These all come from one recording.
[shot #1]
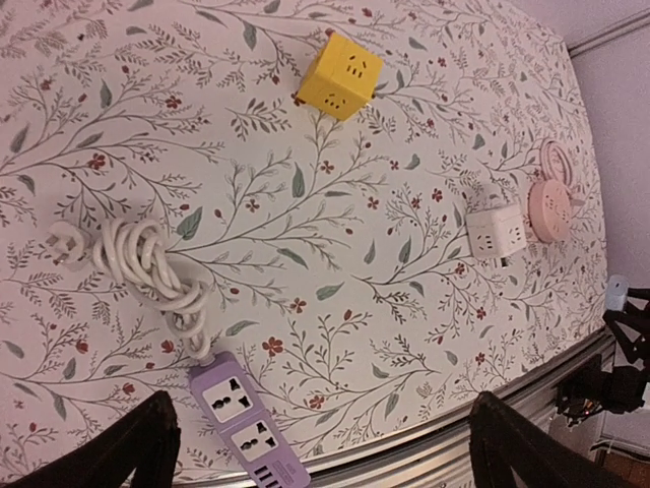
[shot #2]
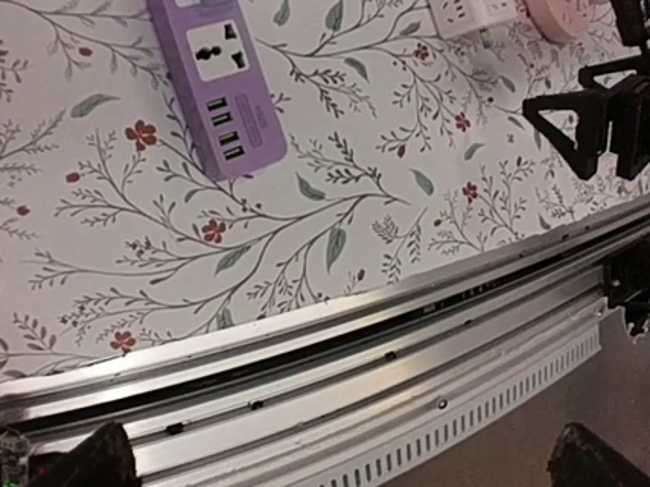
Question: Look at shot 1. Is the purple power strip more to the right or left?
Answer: left

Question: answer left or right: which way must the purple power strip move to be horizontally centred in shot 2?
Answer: right

